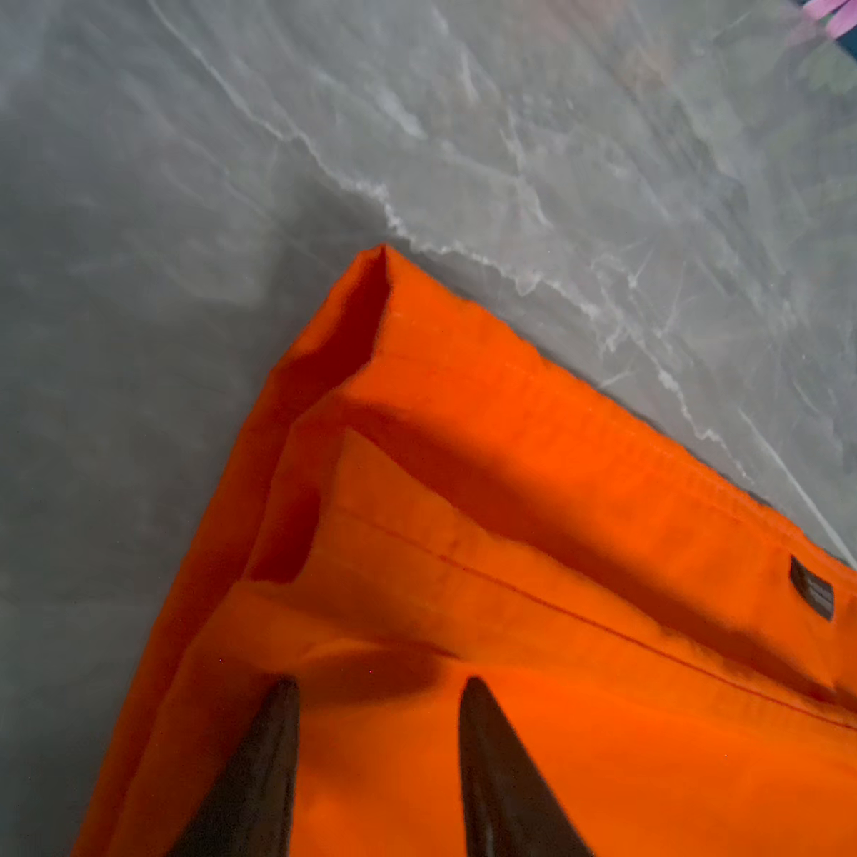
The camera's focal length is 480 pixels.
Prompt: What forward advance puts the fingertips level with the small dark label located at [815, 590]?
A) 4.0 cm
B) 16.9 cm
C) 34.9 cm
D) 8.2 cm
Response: D)

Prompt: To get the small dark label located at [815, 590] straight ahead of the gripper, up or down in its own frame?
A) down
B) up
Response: A)

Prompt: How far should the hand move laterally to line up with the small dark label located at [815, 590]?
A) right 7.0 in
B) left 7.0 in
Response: A)

